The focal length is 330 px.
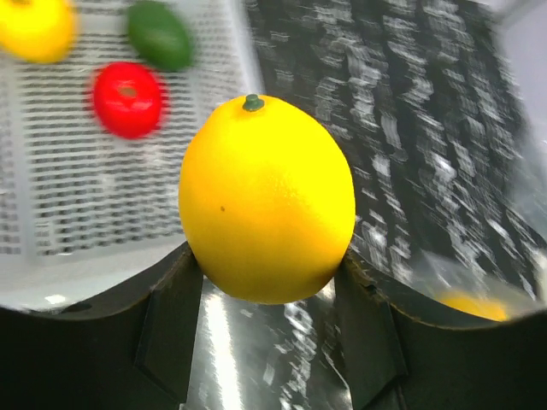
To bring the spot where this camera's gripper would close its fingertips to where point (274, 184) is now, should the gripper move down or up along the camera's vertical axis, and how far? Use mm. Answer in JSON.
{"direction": "up", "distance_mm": 26}

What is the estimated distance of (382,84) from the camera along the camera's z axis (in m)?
0.55

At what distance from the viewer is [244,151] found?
9.7cm

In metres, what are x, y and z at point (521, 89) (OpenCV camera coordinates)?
(0.514, -0.248, 0.685)

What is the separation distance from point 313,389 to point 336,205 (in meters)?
0.35

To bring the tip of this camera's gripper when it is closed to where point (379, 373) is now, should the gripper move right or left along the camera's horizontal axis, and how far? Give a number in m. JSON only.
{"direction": "right", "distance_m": 0.028}

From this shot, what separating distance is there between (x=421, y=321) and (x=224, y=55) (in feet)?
1.14

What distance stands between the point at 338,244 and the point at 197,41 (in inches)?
14.40

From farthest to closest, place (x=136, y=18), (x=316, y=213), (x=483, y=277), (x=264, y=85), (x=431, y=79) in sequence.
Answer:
(x=431, y=79), (x=483, y=277), (x=264, y=85), (x=136, y=18), (x=316, y=213)

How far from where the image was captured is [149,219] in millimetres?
366

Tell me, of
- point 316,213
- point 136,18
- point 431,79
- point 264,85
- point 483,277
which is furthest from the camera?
point 431,79

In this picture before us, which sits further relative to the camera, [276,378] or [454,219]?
[454,219]

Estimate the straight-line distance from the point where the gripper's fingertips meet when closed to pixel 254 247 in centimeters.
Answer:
4.8

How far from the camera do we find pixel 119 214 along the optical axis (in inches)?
14.02

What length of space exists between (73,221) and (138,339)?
1.040 feet

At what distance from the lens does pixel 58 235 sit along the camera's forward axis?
0.33m

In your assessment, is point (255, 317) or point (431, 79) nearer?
point (255, 317)

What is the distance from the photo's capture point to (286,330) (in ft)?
1.28

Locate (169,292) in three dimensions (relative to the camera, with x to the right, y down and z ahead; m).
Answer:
(-0.030, 0.024, 0.096)

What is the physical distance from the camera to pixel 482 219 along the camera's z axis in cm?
54.7

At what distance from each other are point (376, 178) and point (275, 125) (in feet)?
1.38

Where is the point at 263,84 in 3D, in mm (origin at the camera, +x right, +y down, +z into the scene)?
(-15, -172, 465)

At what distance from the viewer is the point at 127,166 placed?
36.9cm

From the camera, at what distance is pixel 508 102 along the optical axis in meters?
0.66

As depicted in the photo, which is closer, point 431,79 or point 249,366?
point 249,366

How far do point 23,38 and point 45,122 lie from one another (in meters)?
0.08

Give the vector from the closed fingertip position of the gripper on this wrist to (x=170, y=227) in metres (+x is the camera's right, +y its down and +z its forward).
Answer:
(-0.114, 0.003, 0.223)
